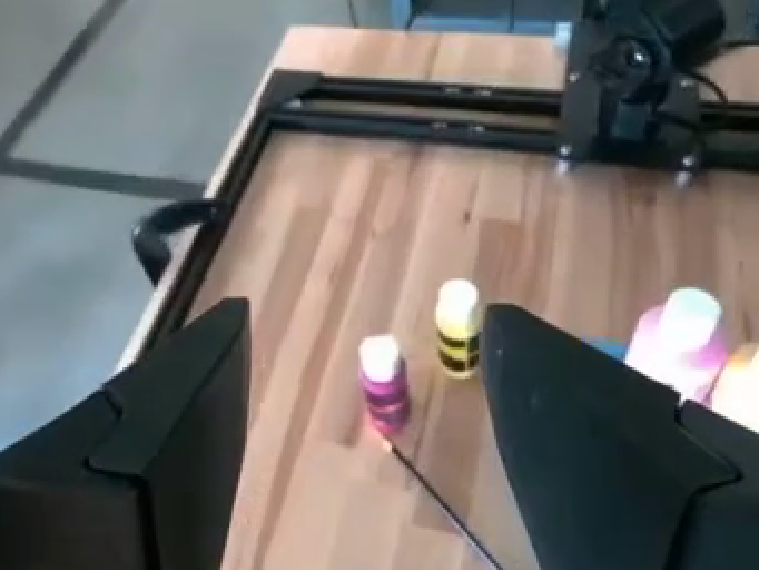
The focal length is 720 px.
whats the distance to the small yellow bottle at (457, 312) from the gripper fingers
Answer in mm. Format: JSON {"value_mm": 421}
Determine if the end effector, advanced 110 mm along its pointing direction, would still be short of the small pink bottle at (679, 350). Format: JSON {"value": true}
What translation, sideways and vertical only, points the jaws at the small pink bottle at (679, 350)? Answer in mm. Format: JSON Use signs: + is right and up. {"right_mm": 203, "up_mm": -154}
